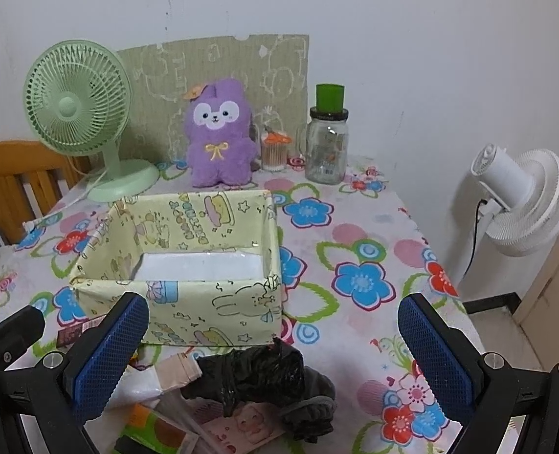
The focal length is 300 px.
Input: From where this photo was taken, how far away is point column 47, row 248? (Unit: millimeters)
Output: approximately 405 mm
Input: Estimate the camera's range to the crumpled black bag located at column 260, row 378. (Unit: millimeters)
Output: approximately 203 mm
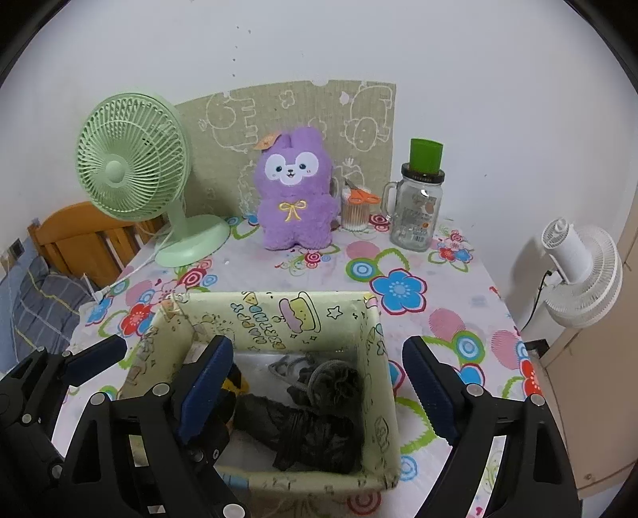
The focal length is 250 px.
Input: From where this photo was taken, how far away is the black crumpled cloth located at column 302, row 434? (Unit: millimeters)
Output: approximately 162 mm
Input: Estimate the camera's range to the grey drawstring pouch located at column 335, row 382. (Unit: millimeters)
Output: approximately 175 mm
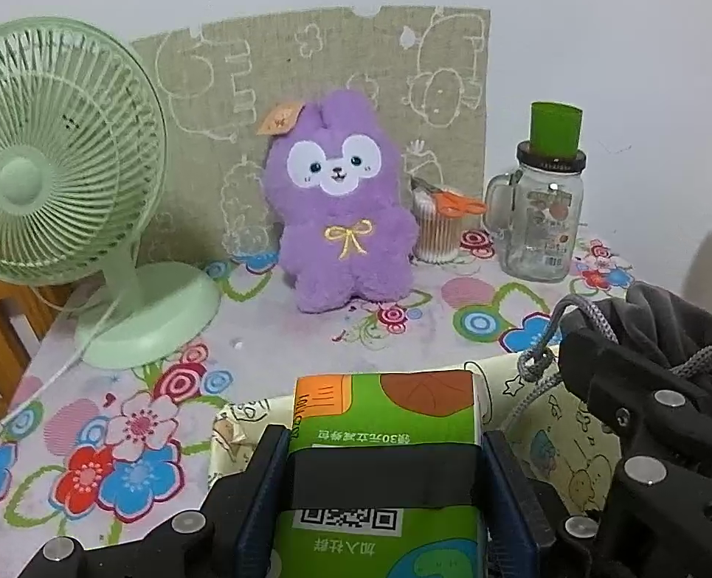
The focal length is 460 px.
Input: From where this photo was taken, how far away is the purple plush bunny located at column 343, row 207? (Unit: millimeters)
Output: approximately 415 mm
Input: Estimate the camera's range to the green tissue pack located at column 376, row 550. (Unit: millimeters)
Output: approximately 80 mm
